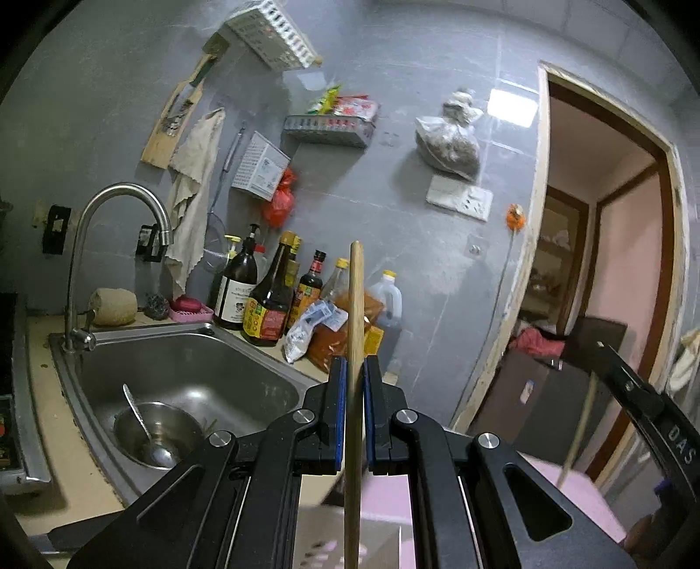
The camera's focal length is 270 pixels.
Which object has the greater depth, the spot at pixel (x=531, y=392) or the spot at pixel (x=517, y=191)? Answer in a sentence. I think the spot at pixel (x=531, y=392).
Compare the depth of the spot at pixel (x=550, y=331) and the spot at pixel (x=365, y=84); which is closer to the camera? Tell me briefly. The spot at pixel (x=365, y=84).
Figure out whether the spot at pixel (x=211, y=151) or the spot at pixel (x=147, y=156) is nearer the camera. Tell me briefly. Closer: the spot at pixel (x=147, y=156)
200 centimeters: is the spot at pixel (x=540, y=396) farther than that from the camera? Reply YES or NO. NO
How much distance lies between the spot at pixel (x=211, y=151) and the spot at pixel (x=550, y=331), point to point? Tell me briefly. Somewhere around 204.0 centimeters.
